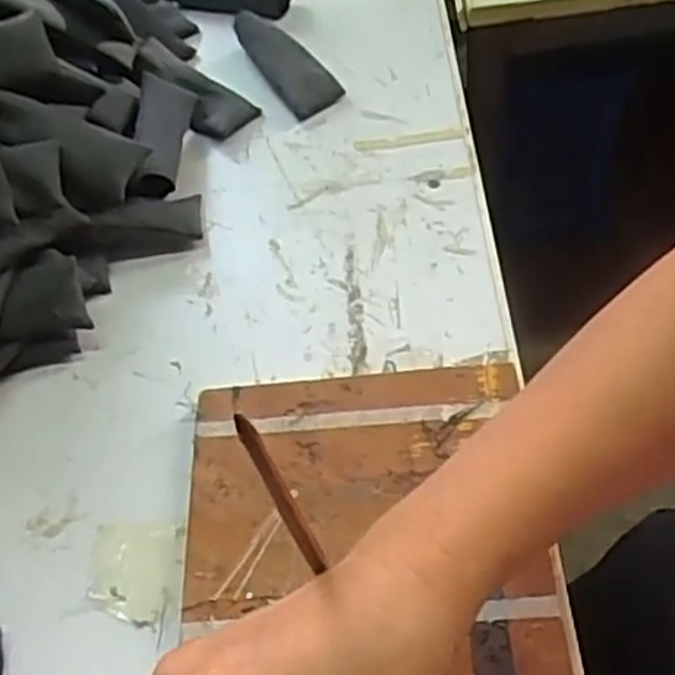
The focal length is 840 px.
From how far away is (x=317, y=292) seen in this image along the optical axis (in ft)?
1.715

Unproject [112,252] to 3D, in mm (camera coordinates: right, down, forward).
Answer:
(-146, -55, 550)

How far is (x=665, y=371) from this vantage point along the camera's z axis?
0.296m

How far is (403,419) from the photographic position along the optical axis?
45.3 centimetres

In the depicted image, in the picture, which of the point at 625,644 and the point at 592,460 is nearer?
the point at 592,460

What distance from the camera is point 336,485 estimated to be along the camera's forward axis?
0.435 metres

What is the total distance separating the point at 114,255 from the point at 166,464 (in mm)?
158

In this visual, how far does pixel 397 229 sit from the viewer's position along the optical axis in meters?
0.542

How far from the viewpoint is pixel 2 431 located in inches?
19.48

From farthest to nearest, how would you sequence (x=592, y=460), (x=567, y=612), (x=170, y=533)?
1. (x=170, y=533)
2. (x=567, y=612)
3. (x=592, y=460)

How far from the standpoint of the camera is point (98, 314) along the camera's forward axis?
0.529 metres

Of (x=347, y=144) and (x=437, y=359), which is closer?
(x=437, y=359)

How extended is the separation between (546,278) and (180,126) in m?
0.666

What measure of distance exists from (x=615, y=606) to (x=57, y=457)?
366 mm

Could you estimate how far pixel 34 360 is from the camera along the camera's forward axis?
517 mm

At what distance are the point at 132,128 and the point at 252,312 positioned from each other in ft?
0.567

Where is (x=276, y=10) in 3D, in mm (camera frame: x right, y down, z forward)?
(-49, -261, 676)

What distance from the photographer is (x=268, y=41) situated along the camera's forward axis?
62.2 cm

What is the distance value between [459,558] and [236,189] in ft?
1.283

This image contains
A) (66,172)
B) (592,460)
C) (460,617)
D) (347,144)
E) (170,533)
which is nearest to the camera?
(460,617)

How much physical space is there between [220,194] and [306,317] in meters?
0.127

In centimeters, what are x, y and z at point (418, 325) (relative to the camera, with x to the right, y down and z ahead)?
(4.8, -0.7, 49.9)

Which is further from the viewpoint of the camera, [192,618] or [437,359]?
[437,359]
